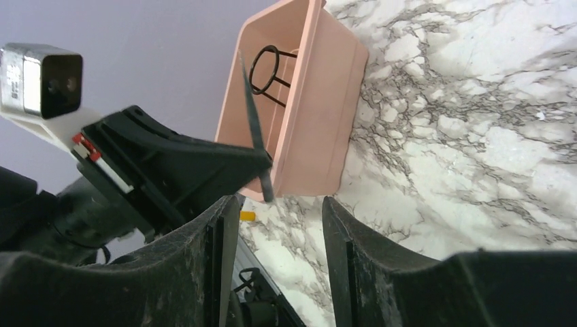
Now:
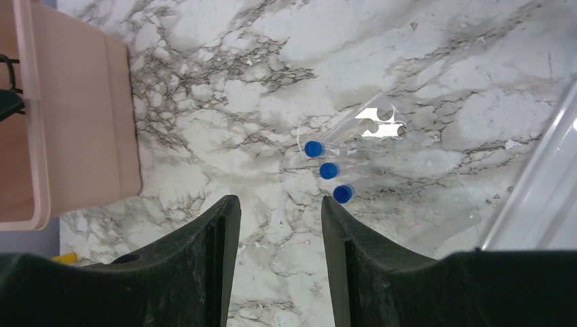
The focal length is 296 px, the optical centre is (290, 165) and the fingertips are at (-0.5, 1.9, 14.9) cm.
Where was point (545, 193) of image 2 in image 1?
out of view
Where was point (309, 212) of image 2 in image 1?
out of view
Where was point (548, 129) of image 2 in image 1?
out of view
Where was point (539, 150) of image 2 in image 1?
out of view
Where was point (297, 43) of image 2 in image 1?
out of view
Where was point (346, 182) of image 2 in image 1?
out of view
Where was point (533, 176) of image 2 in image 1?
out of view
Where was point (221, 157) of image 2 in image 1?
[449, 205]
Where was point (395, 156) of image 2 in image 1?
out of view
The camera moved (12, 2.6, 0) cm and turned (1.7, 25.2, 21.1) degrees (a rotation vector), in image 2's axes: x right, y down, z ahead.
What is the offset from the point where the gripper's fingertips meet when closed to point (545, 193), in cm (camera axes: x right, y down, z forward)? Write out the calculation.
In image 1: out of view, so can't triangulate
Estimated depth: about 22.8 cm
Right of the camera: about 19.9 cm
Down from the camera: about 2.2 cm
Offset = (right, down, depth) - fingertips = (19.9, 2.2, 22.8) - (-0.5, 1.9, 14.9) = (20.4, 0.3, 7.9) cm
If I closed now, would that point be between the fingertips? no
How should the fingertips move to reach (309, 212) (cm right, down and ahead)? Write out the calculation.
In image 1: out of view, so can't triangulate
Estimated depth: about 32.8 cm
Right of the camera = (x - centre x) * depth / focal length = (309 - 290) * 32.8 / 296 = 2.1 cm
Down from the camera = (y - centre y) * depth / focal length = (212 - 165) * 32.8 / 296 = 5.2 cm
Offset = (right, down, depth) - fingertips = (2.1, 5.2, 32.8) - (-0.5, 1.9, 14.9) = (2.6, 3.3, 17.9) cm
If I closed now, would that point be between the fingertips? no
